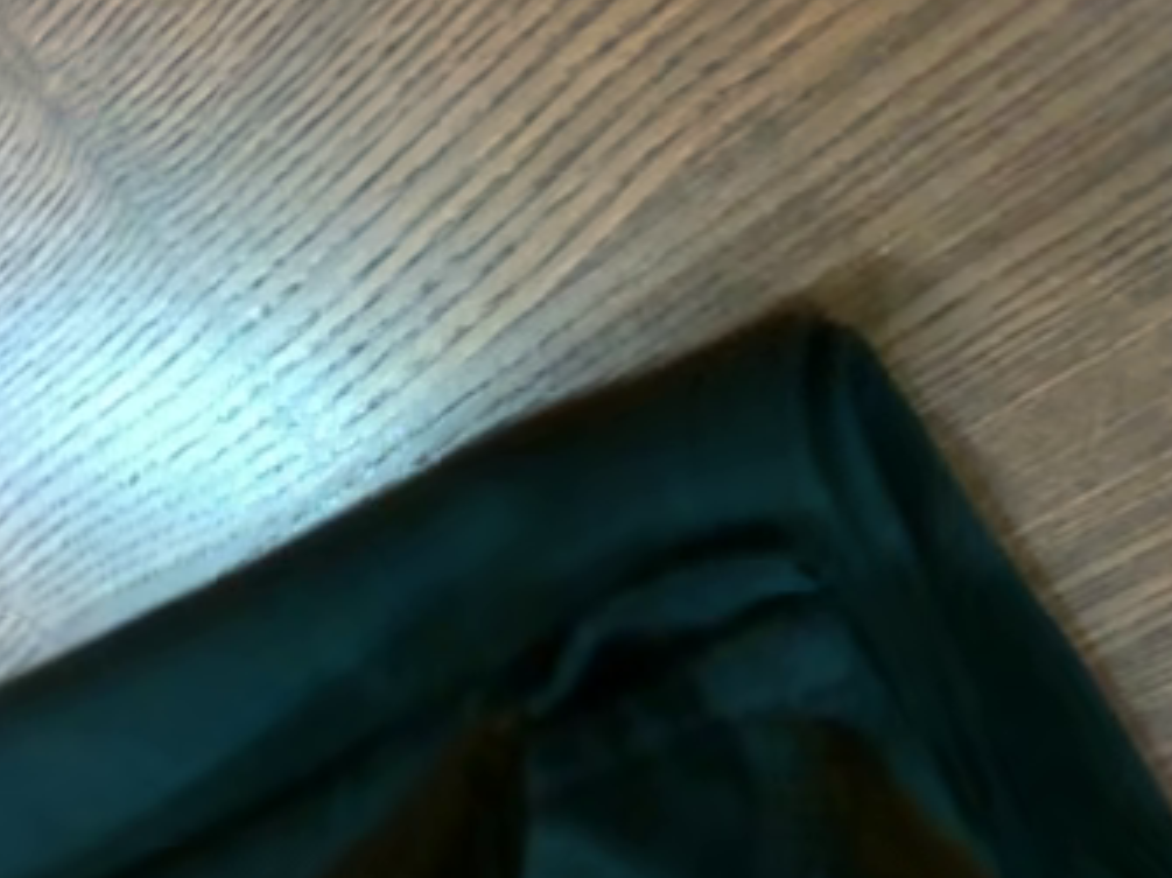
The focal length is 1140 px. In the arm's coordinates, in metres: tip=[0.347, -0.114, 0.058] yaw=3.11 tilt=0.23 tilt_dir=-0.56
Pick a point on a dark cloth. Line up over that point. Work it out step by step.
Dark cloth: pixel (690, 575)
Spot straight below the gripper: (745, 466)
Error right in the image ≈ -0.007 m
Error up in the image ≈ -0.018 m
Image right, in the arm's axes = (cos(yaw), sin(yaw)) = (cos(3.11), sin(3.11)) = (-1.000, 0.032)
Image up, in the arm's axes = (-sin(yaw), cos(yaw)) = (-0.032, -1.000)
Move = error right × image right + error up × image up = -0.007 × (-1.000, 0.032) + (-0.018) × (-0.032, -1.000) = (0.008, 0.018) m
Goal = tip + move = (0.347, -0.114) + (0.008, 0.018) = (0.355, -0.096) m
Length of the move = √(0.008² + 0.018²) = 0.01970 m
Lined up already (within 0.02 m)? 0.01970 < 0.02, so yes
